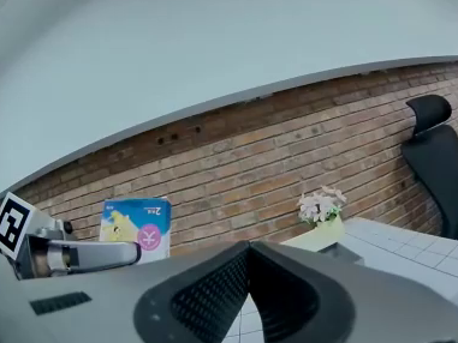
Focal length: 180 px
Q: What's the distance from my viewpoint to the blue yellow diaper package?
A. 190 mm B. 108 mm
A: A.
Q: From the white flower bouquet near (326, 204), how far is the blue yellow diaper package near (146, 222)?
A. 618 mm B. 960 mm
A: A.
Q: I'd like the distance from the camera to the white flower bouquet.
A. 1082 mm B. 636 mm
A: B.
